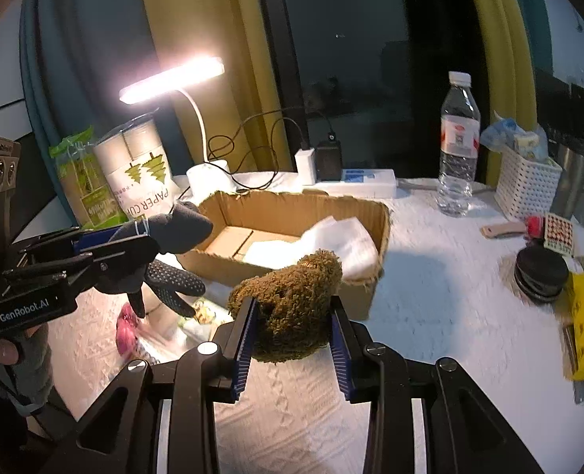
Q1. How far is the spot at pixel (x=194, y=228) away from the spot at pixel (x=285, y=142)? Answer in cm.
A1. approximately 56.7 centimetres

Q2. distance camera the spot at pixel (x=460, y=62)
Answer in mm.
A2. approximately 532 millimetres

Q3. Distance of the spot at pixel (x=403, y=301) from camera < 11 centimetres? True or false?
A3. false

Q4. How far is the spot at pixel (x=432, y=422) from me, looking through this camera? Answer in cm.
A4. approximately 4.8 centimetres

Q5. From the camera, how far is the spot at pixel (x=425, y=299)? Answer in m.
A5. approximately 0.233 metres

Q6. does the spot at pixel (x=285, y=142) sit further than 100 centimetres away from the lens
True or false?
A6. false

